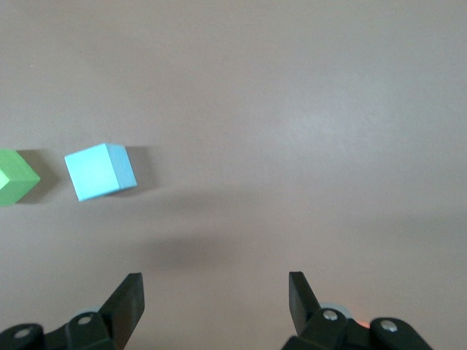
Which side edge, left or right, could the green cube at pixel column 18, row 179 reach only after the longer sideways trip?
Right.
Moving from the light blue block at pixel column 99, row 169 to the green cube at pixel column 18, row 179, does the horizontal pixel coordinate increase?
No.
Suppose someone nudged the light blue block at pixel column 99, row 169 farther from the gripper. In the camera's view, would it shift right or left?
Left.
